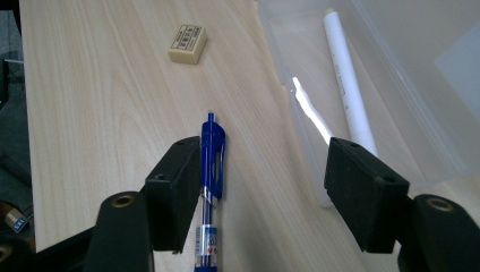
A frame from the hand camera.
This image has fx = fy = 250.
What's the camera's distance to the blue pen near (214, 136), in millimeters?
158
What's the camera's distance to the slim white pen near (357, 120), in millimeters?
156
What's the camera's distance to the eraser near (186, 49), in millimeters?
192
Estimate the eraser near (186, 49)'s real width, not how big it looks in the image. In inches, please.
0.9
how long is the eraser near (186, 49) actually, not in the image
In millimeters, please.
34
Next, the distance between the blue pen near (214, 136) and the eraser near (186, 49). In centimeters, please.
8.0
